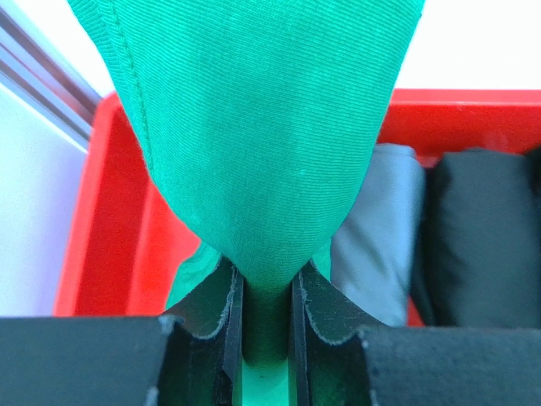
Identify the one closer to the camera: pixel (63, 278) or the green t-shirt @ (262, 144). the green t-shirt @ (262, 144)
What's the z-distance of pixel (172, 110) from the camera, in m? ~0.078 metres
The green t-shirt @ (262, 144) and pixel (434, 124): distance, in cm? ~25.3 centimetres
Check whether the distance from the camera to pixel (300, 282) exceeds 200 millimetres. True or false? false
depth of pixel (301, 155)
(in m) ~0.082 metres
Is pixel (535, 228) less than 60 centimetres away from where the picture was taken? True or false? true
